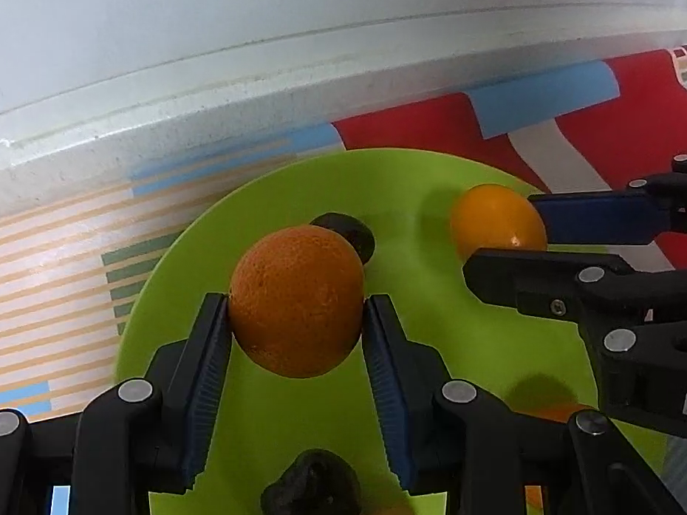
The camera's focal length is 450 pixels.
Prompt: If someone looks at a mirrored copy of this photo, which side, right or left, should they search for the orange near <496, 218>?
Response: left

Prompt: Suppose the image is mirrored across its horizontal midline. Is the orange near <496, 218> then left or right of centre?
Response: right

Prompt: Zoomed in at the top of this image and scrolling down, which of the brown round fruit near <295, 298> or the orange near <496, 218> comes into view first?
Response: the orange

